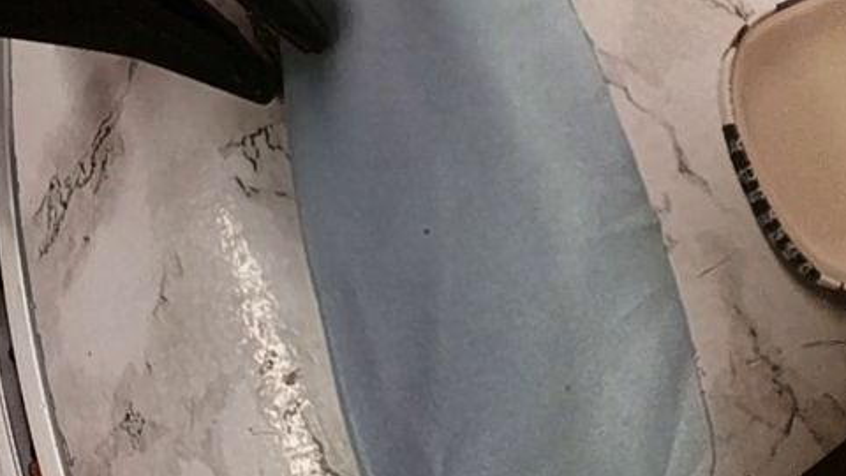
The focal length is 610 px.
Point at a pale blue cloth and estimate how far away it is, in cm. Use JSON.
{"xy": [510, 349], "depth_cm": 11.8}
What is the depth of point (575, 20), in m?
0.129
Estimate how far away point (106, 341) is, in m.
0.138
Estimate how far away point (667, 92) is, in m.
0.123
